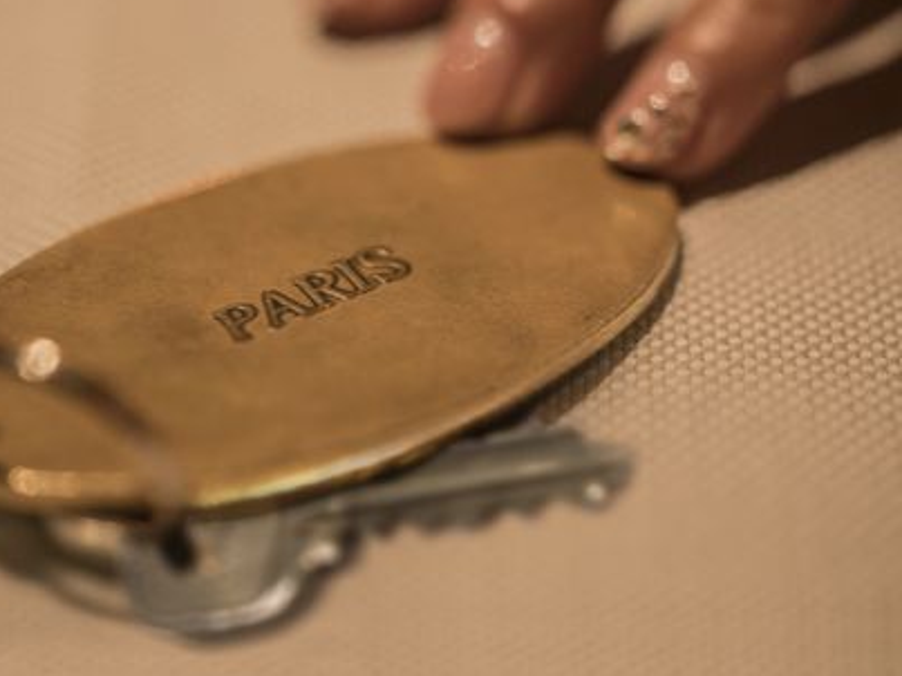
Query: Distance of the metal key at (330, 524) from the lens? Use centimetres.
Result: about 18.8 centimetres
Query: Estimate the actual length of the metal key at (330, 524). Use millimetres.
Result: about 50 millimetres
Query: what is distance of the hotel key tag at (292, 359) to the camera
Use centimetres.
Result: about 19.5 centimetres
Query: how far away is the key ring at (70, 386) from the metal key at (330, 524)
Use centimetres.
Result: about 3.0 centimetres
